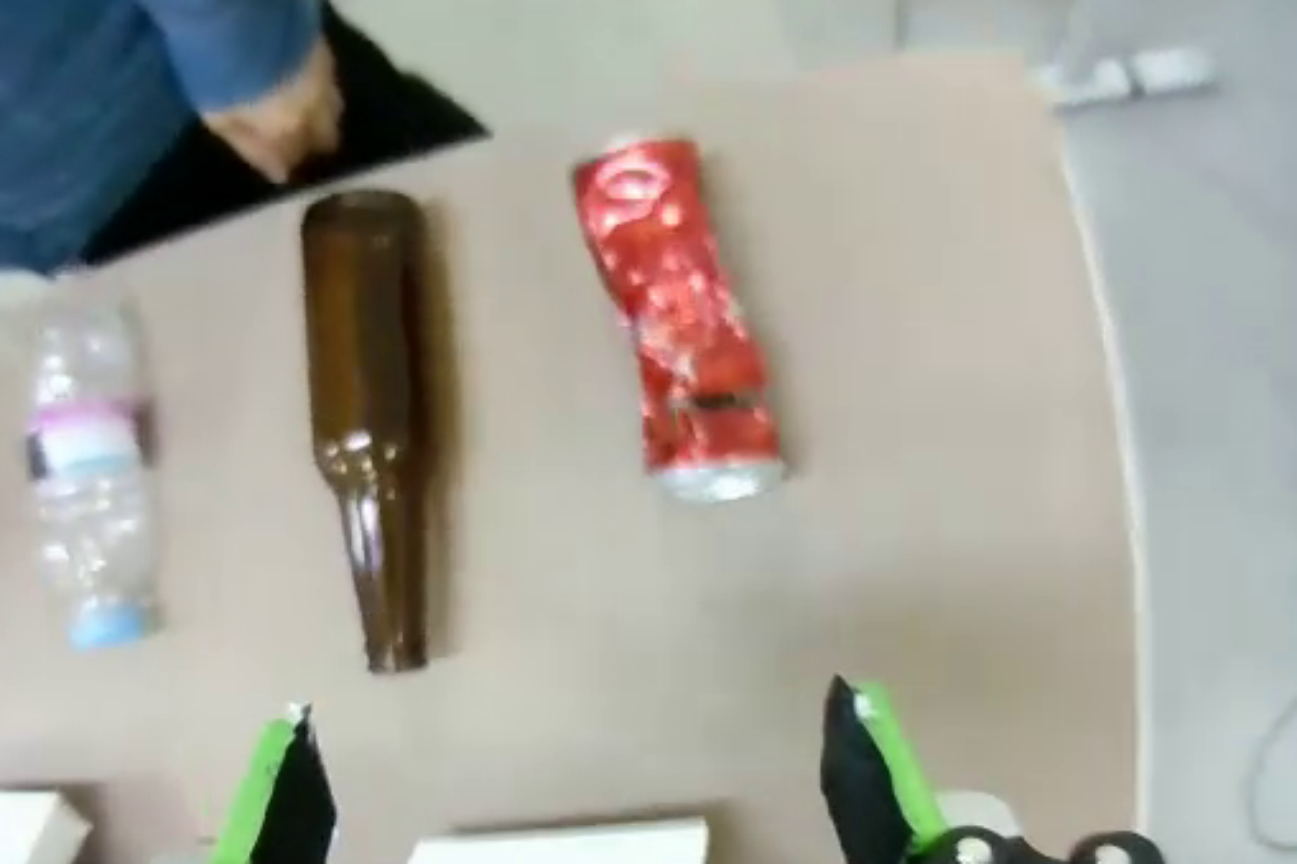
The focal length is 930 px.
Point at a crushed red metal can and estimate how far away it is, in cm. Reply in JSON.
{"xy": [679, 317], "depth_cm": 31.8}
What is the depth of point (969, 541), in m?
0.32
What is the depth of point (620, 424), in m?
0.37
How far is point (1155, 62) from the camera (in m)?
0.96
